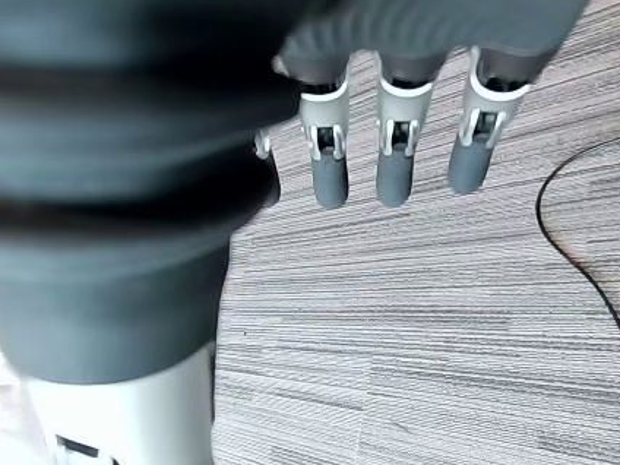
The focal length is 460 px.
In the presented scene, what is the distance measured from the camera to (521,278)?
686 mm

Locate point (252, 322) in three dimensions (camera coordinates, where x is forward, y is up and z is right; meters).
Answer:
(1.048, -0.209, -0.132)

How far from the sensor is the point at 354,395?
0.79 metres

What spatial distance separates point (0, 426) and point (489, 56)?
119.3 centimetres

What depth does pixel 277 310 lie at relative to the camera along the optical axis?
3.312ft

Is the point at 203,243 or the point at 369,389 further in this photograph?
the point at 369,389

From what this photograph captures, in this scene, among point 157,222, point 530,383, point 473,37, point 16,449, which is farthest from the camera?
point 16,449

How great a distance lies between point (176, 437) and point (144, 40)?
0.200 ft

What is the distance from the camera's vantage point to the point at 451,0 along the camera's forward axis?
0.261 ft

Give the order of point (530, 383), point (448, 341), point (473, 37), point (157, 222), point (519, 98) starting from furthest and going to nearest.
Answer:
point (448, 341), point (530, 383), point (519, 98), point (473, 37), point (157, 222)

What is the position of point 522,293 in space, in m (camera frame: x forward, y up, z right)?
(0.676, -0.091, 0.314)

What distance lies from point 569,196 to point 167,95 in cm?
74.9

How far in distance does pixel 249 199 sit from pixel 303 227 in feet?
3.25

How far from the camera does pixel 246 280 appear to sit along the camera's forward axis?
44.20 inches

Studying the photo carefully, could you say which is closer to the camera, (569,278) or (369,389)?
(569,278)

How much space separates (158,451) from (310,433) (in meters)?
0.82

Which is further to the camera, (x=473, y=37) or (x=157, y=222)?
(x=473, y=37)

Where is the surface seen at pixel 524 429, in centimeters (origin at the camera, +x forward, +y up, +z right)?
(60.2, -26.8, 29.3)

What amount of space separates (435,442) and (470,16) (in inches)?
27.79

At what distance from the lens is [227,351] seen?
1065 mm

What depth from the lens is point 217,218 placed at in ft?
0.21

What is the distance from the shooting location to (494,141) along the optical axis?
160 mm

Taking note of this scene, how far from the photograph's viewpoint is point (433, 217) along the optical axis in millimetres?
834
